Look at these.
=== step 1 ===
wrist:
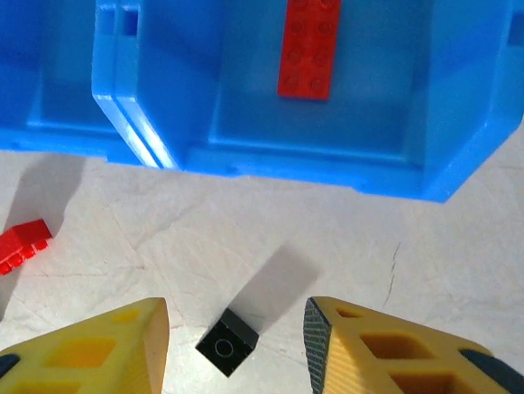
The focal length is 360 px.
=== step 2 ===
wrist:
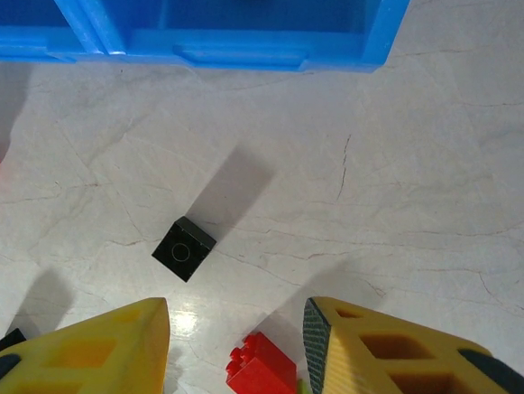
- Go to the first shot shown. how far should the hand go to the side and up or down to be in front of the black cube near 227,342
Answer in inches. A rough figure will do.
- left 0 inches, down 5 inches
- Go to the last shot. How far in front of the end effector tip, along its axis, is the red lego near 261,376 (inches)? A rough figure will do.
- about 4 inches
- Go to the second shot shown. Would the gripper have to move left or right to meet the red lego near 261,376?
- right
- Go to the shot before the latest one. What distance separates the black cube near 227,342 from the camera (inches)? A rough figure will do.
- about 10 inches
